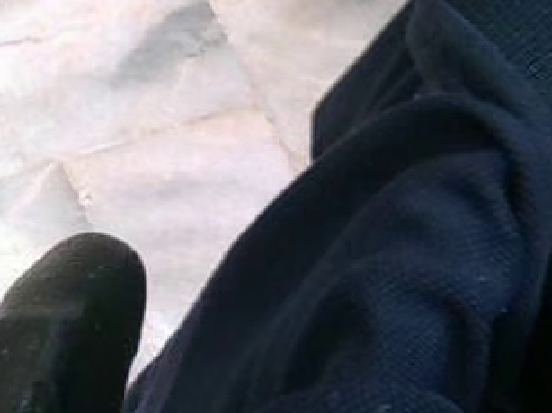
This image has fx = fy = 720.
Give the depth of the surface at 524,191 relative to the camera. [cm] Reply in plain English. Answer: The distance from the camera to the surface at 524,191 is 7.9 cm.
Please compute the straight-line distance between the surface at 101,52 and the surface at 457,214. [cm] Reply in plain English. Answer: Straight-line distance, the surface at 101,52 to the surface at 457,214: 92.3 cm.
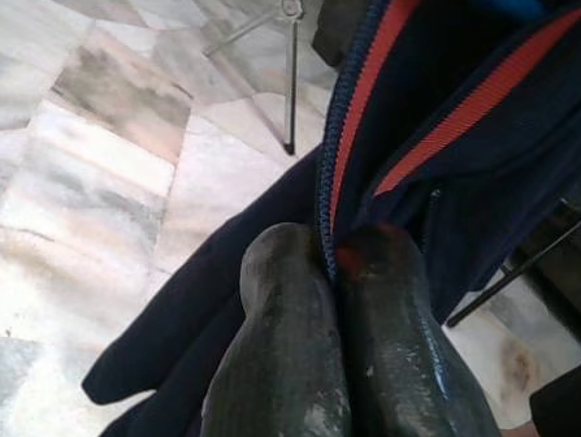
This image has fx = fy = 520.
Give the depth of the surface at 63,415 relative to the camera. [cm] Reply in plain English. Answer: The distance from the camera to the surface at 63,415 is 71.4 cm.
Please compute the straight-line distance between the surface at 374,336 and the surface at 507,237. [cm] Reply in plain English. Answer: Straight-line distance, the surface at 374,336 to the surface at 507,237: 9.4 cm.
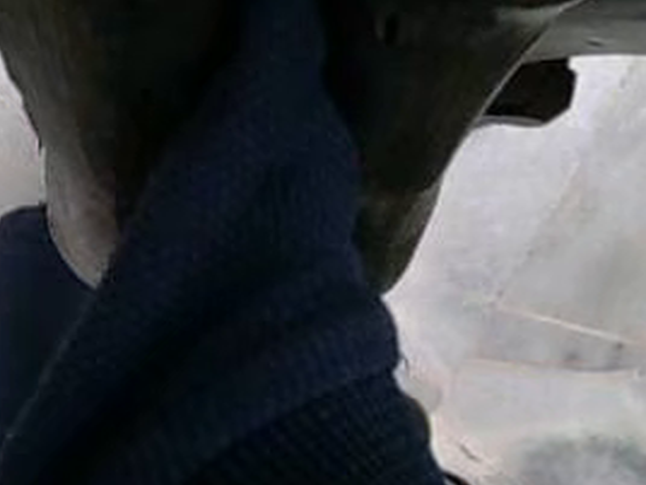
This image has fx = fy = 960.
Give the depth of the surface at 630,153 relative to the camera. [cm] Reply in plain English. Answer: The distance from the camera to the surface at 630,153 is 83.9 cm.
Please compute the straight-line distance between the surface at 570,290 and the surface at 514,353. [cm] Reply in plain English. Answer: Straight-line distance, the surface at 570,290 to the surface at 514,353: 7.0 cm.
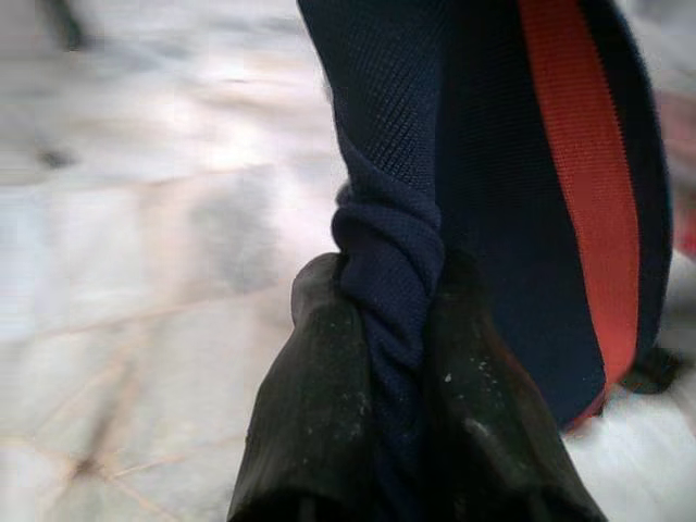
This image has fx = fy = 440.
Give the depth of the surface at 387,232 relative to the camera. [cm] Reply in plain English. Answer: The distance from the camera to the surface at 387,232 is 6.7 cm.
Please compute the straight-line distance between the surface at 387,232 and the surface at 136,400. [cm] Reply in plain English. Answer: Straight-line distance, the surface at 387,232 to the surface at 136,400: 75.1 cm.
